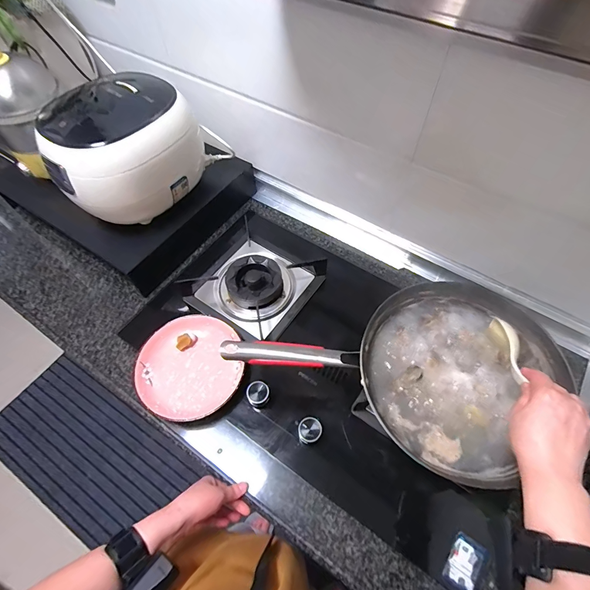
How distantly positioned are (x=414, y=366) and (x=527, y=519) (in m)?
0.24

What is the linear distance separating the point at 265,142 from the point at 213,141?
0.408ft

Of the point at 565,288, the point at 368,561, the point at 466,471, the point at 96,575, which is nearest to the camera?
the point at 96,575

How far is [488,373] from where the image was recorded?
535 millimetres

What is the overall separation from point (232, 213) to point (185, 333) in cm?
36.3

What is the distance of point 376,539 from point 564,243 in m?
0.70

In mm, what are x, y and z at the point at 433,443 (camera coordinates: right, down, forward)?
(199, 213, 481)

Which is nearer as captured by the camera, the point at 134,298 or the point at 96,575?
the point at 96,575

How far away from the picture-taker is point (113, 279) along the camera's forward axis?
2.631ft

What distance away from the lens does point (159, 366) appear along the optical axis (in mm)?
652

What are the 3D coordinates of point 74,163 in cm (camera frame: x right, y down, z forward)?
(-37.9, -22.6, 59.1)

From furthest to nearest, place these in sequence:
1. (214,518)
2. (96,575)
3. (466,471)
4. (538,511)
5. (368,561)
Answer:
(214,518)
(368,561)
(466,471)
(96,575)
(538,511)

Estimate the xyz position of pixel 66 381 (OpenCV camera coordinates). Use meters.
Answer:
(-1.015, 0.385, 1.524)

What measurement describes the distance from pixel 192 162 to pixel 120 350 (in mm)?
416

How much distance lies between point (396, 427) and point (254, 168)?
2.306 ft

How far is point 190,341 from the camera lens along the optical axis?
0.67 metres

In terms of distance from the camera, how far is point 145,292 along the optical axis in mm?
772

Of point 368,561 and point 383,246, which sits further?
point 383,246

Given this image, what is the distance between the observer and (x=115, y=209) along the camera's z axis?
0.67m

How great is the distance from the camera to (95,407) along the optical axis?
1509mm

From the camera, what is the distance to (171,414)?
598mm

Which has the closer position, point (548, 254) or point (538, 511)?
point (538, 511)

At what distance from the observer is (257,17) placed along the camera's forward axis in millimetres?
932
